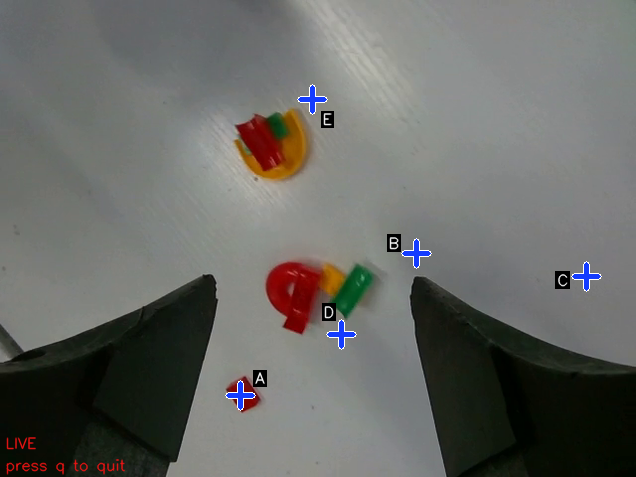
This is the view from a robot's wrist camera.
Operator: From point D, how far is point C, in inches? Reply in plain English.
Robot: In the real scene, point D and point C are separated by 6.7 inches, point to point.
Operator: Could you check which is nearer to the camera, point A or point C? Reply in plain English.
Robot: Looking at point A and point C, the camera sits closer to point C.
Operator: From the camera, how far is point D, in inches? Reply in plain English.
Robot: In this image, the depth of point D is roughly 11.6 inches.
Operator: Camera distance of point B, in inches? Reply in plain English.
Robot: Along the camera's viewing axis, point B is 10.7 inches out.
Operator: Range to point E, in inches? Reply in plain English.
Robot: Measured from the camera, point E is 10.4 inches away.
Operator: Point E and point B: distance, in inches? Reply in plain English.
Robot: The vector from point E to point B has a length of 5.0 inches.
